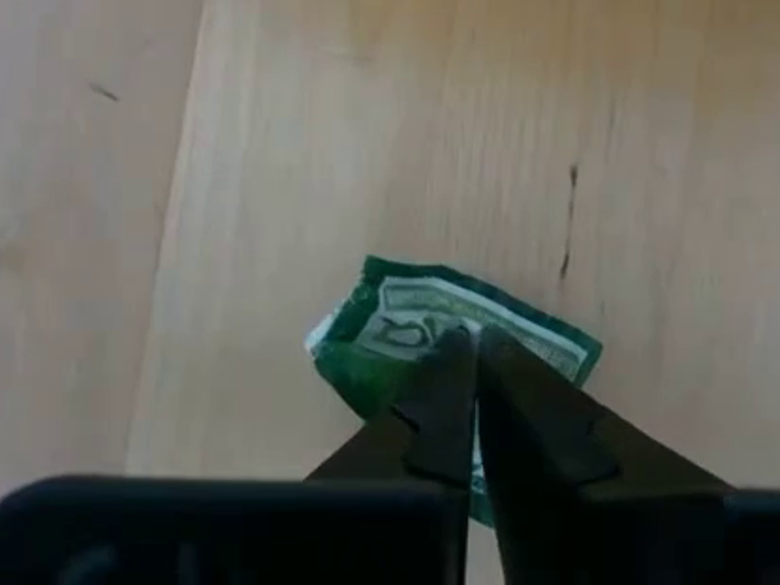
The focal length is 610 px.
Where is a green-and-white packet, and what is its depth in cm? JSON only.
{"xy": [412, 301], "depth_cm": 10.3}
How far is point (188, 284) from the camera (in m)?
0.105
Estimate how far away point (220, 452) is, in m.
0.104
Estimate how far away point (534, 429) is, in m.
0.070
